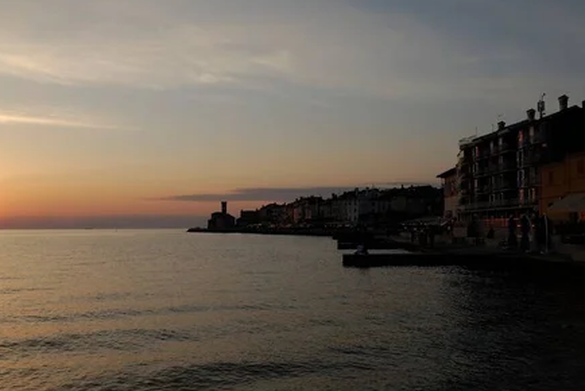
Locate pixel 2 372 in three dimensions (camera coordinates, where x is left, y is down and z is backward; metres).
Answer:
(9.01, 5.50, -17.71)

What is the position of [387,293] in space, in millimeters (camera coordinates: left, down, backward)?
(-6172, 6392, -38156)

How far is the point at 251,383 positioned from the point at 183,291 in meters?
27.4

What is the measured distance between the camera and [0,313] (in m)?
32.7

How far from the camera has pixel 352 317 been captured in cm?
2802

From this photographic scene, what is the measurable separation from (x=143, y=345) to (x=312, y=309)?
1168 cm

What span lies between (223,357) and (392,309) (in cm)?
1352

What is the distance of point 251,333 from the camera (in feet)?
79.6

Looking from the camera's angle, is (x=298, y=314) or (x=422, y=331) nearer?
(x=422, y=331)

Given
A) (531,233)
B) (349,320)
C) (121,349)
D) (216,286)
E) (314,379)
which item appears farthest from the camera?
(531,233)

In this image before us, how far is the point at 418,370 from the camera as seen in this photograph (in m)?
16.7

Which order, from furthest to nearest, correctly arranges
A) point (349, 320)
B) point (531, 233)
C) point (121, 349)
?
point (531, 233) → point (349, 320) → point (121, 349)

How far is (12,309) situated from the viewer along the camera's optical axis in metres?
34.3

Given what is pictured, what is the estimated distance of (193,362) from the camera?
18.8 m

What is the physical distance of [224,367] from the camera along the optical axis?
17.9 m

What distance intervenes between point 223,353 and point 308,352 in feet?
9.67

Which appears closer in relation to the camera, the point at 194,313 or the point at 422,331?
the point at 422,331

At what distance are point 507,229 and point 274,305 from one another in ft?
148

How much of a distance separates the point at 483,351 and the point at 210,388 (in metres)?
9.23

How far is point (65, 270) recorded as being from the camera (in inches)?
2663

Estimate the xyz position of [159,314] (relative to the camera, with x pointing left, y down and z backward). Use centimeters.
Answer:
(714, 643, -3107)

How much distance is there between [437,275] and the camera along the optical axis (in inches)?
1932
